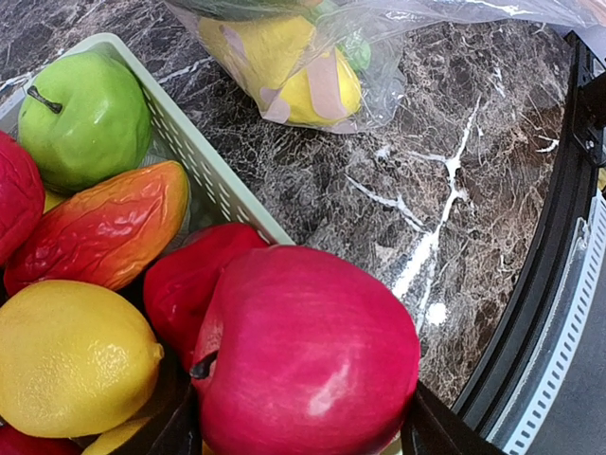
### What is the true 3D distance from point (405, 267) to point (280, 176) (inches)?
About 4.5 in.

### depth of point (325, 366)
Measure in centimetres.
About 6.6 cm.

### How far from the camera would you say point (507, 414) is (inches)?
About 8.5 in.

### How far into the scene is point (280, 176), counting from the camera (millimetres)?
About 230 mm.

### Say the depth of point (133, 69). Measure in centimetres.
About 14.5 cm.

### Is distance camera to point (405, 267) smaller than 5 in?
No.

